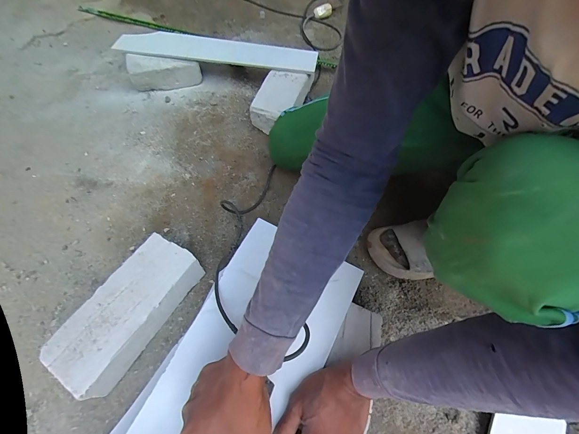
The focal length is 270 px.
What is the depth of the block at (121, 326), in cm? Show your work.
Opposite edges: (186, 249), (63, 387)
Physical size ≈ 33.4 cm
Size in pixels = √((186 − 63)² + (387 − 249)²) = 185 px
Depth = focal length × physical size / size in pixels = 270 × 33.4 / 185 = 48.7 cm
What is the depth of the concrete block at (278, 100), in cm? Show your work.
Opposite edges: (298, 72), (264, 133)
Physical size ≈ 19.7 cm
Size in pixels = √((298 − 264)² + (133 − 72)²) = 70 px
Depth = focal length × physical size / size in pixels = 270 × 19.7 / 70 = 76.0 cm
